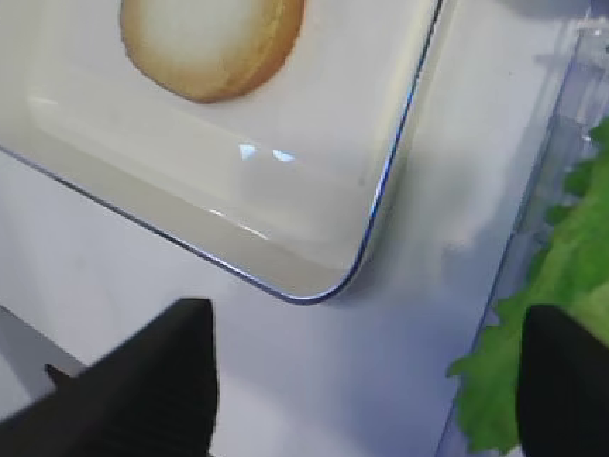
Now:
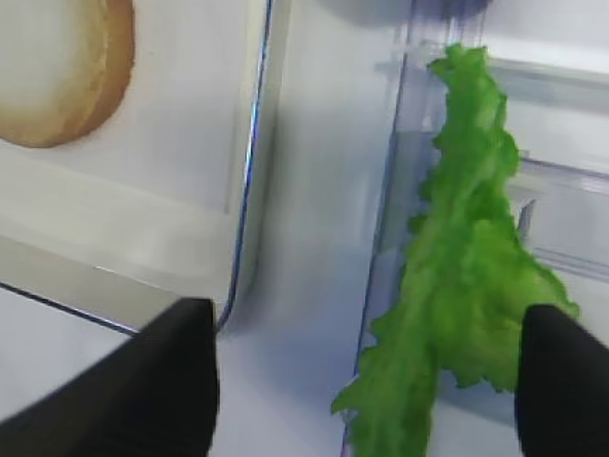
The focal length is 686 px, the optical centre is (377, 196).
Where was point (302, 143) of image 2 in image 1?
[448, 125]
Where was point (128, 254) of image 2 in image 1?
[262, 214]
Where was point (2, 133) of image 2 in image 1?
[169, 84]
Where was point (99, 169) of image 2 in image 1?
[248, 131]
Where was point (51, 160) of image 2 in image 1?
[206, 117]
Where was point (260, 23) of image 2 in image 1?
[426, 6]
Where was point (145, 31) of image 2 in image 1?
[315, 5]
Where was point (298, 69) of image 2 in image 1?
[456, 54]
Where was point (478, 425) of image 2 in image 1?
hidden
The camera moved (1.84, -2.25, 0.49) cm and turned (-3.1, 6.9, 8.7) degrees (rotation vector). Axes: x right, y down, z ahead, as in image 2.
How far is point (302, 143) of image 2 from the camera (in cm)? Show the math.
In image 1: (448, 125)
Lens distortion: small
Without the rotation = (448, 125) rotated by (3.1, -6.9, -8.7) degrees = (351, 84)
Parallax in y = 84 - 143 = -59 px
Pixels from centre = 84 - 196 = -112 px
Depth = (focal length × move down - pixels from centre × move ahead) / parallax = (686 × (-2.25) - (-112) × 0.49) / (-59) = (-1543.5 - (-54.88)) / (-59) = -1488.62 / (-59) = 25.2 cm
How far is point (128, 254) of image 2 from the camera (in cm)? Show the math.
In image 1: (262, 214)
Lens distortion: small
Without the rotation = (262, 214) rotated by (3.1, -6.9, -8.7) degrees = (177, 201)
Parallax in y = 201 - 254 = -53 px
Pixels from centre = 201 - 196 = 5 px
Depth = (focal length × move down - pixels from centre × move ahead) / parallax = (686 × (-2.25) - 5 × 0.49) / (-53) = (-1543.5 - 2.45) / (-53) = -1545.95 / (-53) = 29.2 cm
